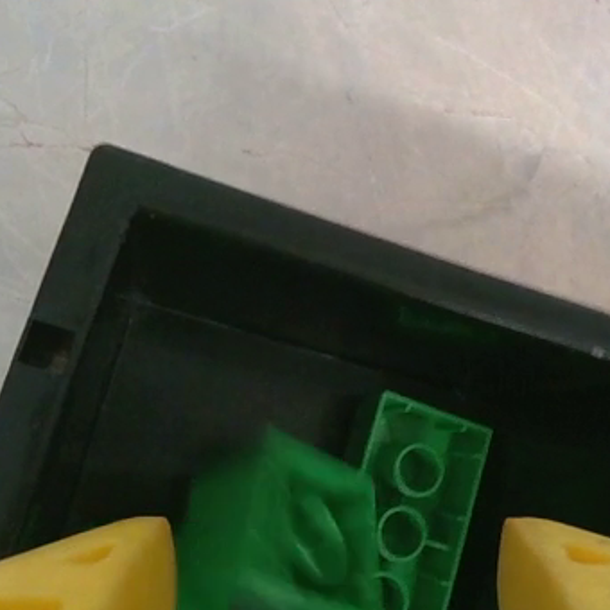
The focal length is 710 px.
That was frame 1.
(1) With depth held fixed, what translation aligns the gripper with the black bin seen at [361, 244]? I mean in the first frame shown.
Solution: right 0.5cm; up 2.4cm
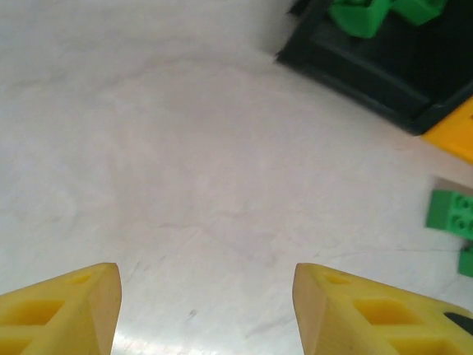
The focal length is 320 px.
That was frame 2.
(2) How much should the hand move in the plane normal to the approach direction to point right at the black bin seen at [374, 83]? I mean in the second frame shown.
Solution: right 11.2cm; up 2.4cm
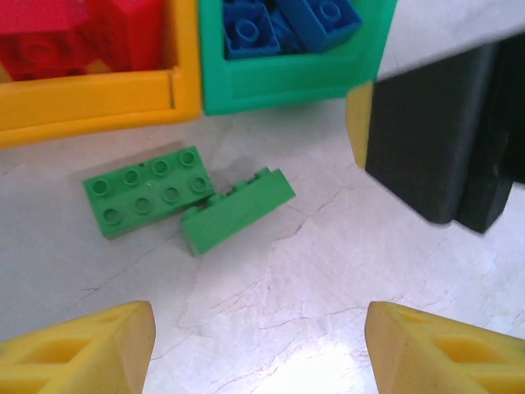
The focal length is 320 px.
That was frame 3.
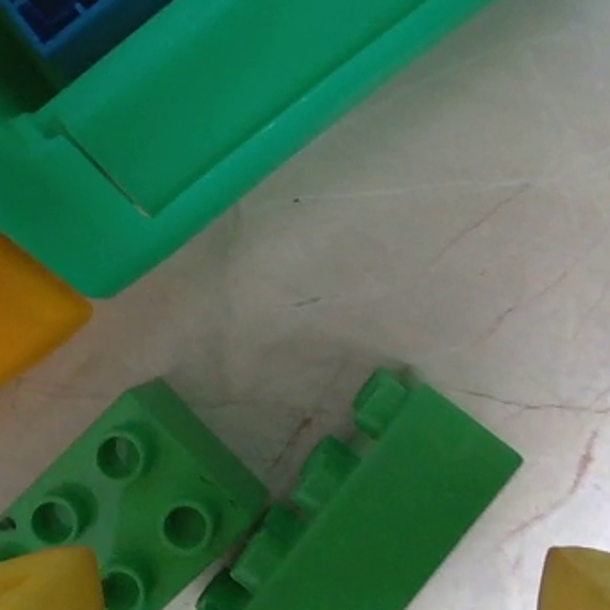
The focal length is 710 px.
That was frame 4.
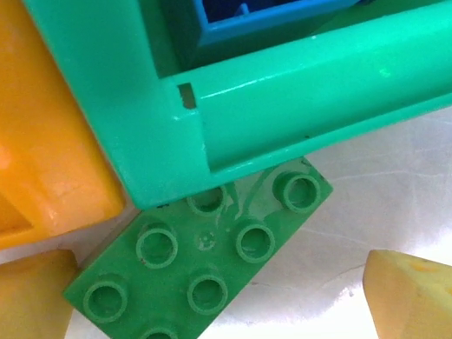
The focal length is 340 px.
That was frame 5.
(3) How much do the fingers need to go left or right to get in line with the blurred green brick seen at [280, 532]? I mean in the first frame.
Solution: left 1.2cm
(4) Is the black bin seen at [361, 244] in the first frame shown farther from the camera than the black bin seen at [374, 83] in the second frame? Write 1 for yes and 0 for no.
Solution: 0
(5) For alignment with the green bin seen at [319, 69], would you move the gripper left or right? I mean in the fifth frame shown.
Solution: right
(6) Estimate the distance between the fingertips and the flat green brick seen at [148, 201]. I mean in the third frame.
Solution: 10.2cm
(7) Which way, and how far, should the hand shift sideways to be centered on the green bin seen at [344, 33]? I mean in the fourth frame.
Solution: right 0.3cm
